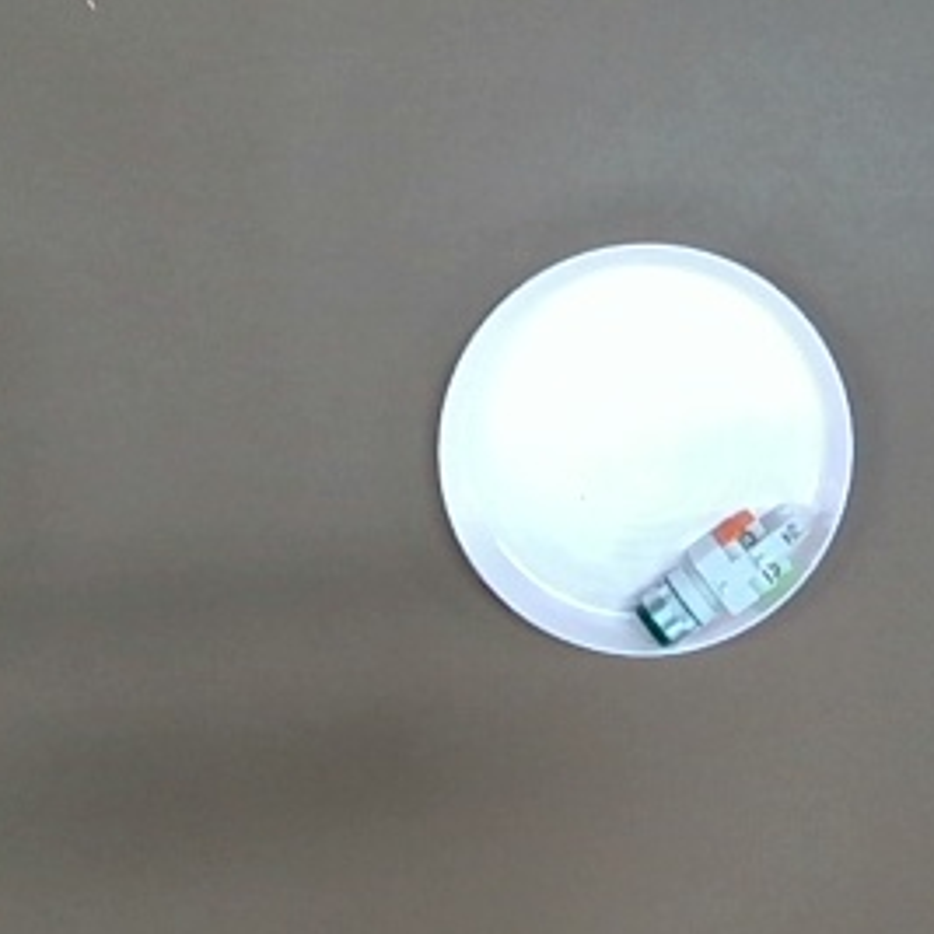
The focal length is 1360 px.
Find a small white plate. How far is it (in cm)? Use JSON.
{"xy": [645, 393], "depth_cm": 61.6}
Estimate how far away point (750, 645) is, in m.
0.63
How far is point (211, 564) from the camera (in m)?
0.64
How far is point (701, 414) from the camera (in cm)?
61.7
